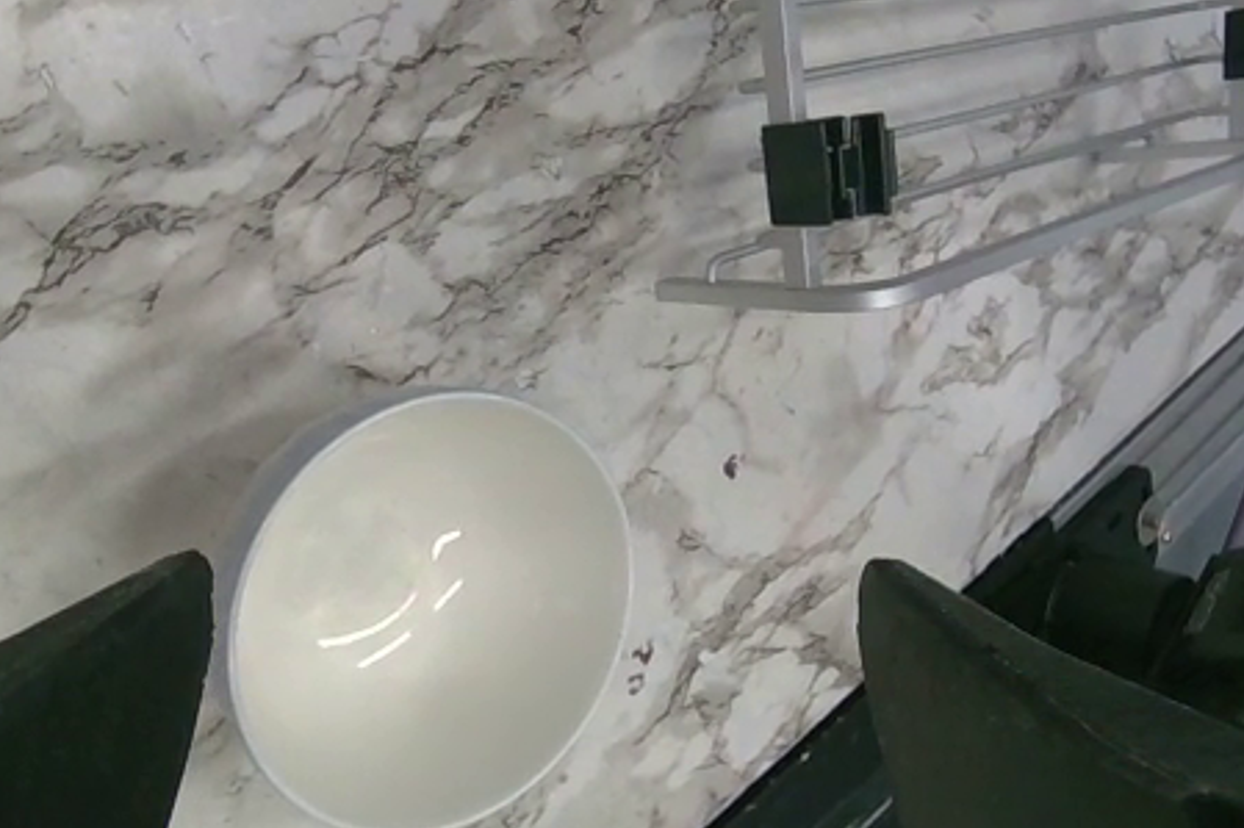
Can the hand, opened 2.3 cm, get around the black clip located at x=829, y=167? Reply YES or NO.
NO
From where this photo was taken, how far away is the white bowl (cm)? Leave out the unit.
34.7
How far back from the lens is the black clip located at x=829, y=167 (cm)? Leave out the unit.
31.3
